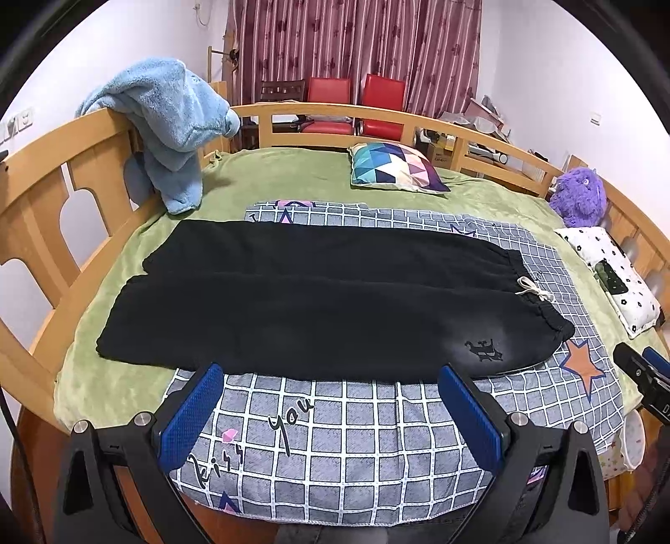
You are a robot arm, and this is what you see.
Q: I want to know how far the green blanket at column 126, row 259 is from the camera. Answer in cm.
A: Depth: 48.6 centimetres.
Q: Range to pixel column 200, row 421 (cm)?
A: It's about 8.7 centimetres away.
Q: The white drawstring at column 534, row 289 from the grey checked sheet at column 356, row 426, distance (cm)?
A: approx 50.7 centimetres
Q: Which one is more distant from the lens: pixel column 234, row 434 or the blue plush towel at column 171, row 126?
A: The blue plush towel at column 171, row 126.
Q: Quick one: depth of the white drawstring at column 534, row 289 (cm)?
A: Maybe 46.9 centimetres.
